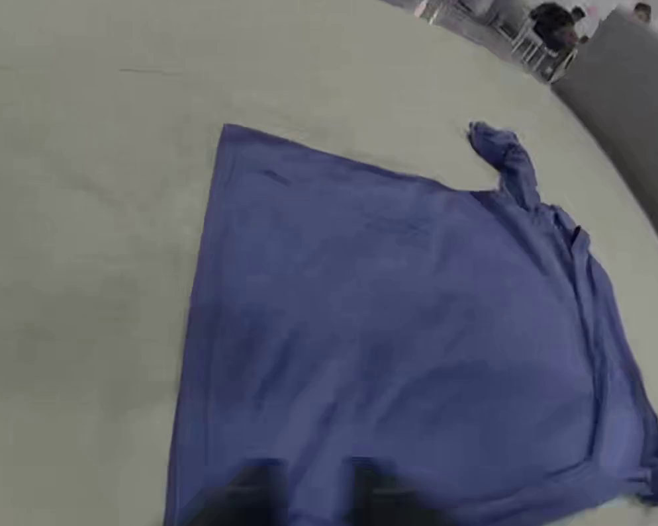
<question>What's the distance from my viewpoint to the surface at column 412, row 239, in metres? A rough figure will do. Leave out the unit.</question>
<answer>0.37</answer>
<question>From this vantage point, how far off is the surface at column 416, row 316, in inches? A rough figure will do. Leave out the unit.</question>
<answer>12</answer>
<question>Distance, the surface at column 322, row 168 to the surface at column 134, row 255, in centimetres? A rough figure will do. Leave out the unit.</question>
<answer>21</answer>
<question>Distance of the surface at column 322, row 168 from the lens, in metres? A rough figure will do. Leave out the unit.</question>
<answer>0.39</answer>
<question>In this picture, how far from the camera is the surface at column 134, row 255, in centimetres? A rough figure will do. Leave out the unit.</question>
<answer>26</answer>
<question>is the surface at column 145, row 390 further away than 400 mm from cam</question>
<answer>No</answer>
